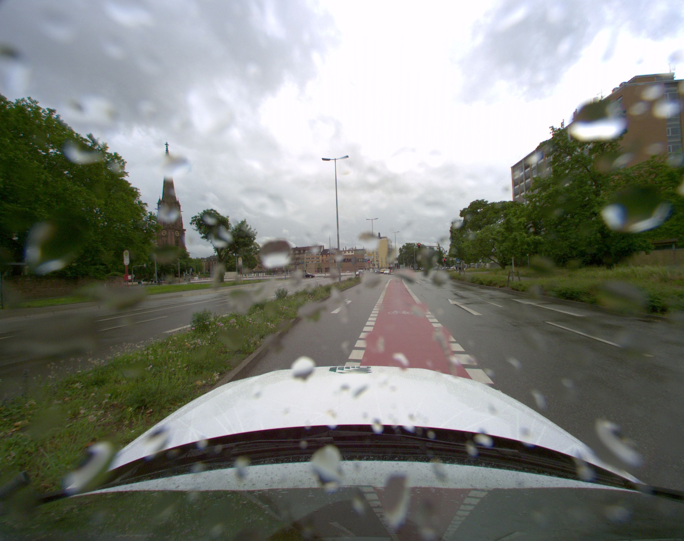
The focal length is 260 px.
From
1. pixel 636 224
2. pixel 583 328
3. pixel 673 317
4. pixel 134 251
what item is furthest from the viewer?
pixel 134 251

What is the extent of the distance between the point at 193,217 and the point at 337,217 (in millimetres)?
24100

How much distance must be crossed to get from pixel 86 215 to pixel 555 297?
130ft

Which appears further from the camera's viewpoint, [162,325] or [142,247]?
[142,247]

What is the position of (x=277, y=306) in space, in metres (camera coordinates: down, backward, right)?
(1.38, -9.44, -2.55)

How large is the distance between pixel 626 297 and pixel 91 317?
21796mm

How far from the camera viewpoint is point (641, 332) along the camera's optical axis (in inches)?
228

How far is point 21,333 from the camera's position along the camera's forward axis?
351 inches

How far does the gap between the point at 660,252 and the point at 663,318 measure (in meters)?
31.4

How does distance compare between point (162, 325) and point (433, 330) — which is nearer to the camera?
point (433, 330)

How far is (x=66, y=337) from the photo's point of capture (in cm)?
753

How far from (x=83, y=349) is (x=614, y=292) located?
15609mm

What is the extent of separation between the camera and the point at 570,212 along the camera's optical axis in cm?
2507

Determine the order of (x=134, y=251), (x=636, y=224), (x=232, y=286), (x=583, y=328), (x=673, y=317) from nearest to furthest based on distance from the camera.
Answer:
(x=583, y=328) → (x=673, y=317) → (x=636, y=224) → (x=232, y=286) → (x=134, y=251)

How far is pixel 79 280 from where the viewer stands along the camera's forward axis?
3285 centimetres

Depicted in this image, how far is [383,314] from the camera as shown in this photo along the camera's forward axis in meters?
8.89

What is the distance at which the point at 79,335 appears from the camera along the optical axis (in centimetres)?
753

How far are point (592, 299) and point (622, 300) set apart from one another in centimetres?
124

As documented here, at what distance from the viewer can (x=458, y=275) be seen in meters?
32.4

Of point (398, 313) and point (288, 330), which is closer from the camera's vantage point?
point (288, 330)

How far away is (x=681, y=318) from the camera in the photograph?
6.73 m

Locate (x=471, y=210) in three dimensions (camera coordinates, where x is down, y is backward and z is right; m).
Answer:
(-15.91, -71.17, 34.79)

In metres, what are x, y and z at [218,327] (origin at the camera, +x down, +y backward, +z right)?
(1.35, -5.99, -3.00)
